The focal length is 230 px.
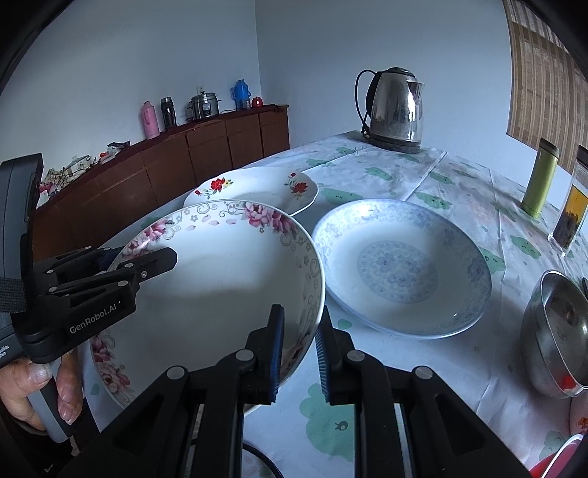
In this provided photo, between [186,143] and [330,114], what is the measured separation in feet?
4.418

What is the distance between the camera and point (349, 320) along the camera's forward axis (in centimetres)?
16.8

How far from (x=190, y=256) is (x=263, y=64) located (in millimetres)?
2812

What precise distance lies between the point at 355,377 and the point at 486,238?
12.14 inches

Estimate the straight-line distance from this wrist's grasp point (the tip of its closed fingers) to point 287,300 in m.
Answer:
0.015

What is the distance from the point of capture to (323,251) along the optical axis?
20.2 centimetres

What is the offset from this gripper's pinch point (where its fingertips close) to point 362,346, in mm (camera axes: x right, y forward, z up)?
(47, 20, -31)

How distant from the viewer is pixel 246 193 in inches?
12.95

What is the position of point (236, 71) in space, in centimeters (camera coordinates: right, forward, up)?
(-66.4, 182.1, 200.5)

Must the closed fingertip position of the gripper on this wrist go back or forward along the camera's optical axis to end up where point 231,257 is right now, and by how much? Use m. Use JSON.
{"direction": "forward", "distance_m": 0.044}

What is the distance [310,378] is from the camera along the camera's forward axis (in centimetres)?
13.5

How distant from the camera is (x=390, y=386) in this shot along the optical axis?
0.188ft

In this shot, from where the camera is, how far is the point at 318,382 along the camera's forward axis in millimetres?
133

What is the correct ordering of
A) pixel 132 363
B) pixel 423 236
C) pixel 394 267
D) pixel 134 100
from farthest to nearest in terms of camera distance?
pixel 134 100, pixel 423 236, pixel 394 267, pixel 132 363

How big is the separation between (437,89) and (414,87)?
1280 mm

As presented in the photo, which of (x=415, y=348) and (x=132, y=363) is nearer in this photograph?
(x=132, y=363)

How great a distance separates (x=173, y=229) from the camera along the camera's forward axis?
17.6cm

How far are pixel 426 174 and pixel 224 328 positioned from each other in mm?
468

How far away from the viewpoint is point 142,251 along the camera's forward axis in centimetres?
16.7

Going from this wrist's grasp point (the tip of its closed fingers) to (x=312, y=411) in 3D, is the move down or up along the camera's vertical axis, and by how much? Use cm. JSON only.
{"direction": "down", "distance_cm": 6.3}

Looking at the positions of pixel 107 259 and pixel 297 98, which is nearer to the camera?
pixel 107 259

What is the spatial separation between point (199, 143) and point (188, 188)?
0.398 m

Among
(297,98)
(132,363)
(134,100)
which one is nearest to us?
(132,363)

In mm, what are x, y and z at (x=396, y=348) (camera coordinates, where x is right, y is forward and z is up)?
(74, 145, -71)

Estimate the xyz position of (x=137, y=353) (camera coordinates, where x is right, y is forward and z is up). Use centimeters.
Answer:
(-11.0, 11.6, -6.9)

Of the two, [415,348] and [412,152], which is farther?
[412,152]

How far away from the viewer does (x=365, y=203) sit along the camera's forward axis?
0.244m
